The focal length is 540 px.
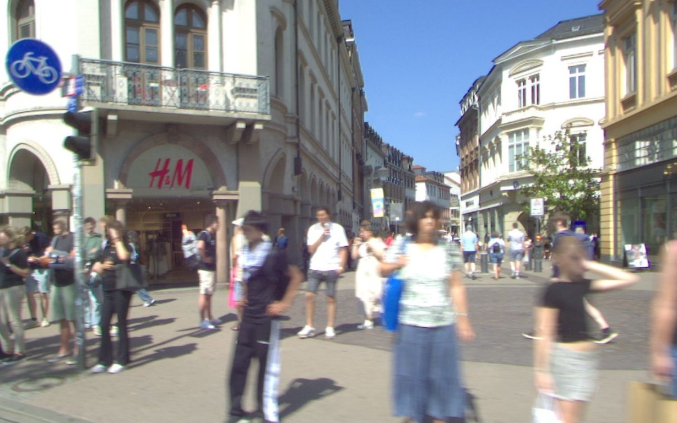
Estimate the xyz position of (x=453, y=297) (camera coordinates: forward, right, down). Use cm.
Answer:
(381, 79, 57)

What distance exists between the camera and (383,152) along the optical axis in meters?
73.8

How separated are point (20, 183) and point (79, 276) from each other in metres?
9.78

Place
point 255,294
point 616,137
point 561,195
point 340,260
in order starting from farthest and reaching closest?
point 561,195
point 616,137
point 340,260
point 255,294

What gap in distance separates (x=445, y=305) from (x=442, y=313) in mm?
55

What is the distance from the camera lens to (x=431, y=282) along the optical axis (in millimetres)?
3776

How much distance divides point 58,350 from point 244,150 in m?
8.55

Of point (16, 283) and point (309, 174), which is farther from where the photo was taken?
point (309, 174)

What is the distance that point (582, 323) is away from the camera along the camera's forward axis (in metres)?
3.11

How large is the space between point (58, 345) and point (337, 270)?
13.4 ft

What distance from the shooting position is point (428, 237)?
12.7 ft

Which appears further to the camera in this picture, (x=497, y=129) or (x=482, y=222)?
(x=482, y=222)

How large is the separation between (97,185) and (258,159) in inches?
168

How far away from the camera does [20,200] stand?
13.9 m

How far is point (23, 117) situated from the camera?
1334 cm

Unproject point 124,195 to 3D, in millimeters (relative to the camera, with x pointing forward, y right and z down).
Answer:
(13208, -5393, -404)

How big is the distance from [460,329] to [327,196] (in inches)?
992

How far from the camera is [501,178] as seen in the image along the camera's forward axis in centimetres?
3934

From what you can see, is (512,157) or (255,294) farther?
(512,157)

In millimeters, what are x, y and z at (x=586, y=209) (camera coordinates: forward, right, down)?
(33878, 14673, -62)

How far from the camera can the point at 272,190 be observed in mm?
17633

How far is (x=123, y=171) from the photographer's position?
521 inches

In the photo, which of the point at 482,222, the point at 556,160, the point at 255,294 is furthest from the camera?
the point at 482,222
